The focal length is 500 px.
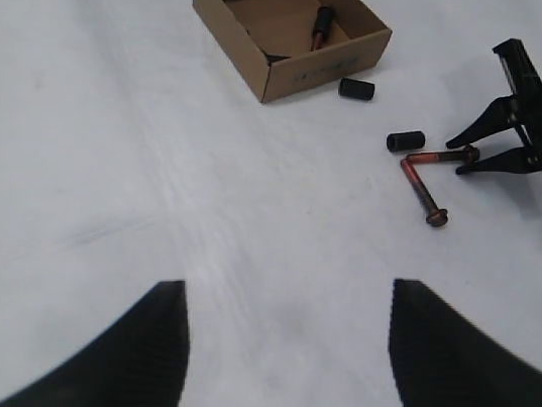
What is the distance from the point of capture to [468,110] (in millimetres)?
530

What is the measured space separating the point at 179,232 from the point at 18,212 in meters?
0.118

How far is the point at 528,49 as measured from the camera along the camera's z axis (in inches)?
23.74

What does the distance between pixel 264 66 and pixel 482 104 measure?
0.255 metres

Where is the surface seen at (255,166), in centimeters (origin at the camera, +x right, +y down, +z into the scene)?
(-1.3, -3.3, 44.3)

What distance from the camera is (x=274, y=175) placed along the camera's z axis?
442mm

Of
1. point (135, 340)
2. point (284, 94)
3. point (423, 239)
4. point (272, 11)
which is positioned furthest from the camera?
point (272, 11)

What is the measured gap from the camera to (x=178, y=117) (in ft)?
1.488

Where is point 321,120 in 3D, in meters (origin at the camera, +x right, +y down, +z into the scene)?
(0.050, -0.081, 0.484)

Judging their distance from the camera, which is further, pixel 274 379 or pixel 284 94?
pixel 284 94

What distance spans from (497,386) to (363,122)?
43.8cm

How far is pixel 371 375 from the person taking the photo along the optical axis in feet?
1.213

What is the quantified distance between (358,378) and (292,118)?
24.1cm

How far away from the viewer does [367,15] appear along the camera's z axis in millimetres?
518

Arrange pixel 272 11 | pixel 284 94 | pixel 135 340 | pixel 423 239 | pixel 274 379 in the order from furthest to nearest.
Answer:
pixel 272 11
pixel 284 94
pixel 423 239
pixel 274 379
pixel 135 340

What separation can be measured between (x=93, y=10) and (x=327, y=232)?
1.053 feet

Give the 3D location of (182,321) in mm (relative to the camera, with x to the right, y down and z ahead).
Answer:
(-19, 25, 107)

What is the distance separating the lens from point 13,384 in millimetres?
326

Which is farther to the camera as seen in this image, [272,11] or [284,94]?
[272,11]

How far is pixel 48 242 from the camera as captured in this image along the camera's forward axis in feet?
1.228

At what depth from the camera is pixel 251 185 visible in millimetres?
432

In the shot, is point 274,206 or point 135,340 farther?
point 274,206

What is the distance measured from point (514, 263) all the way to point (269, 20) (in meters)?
0.348
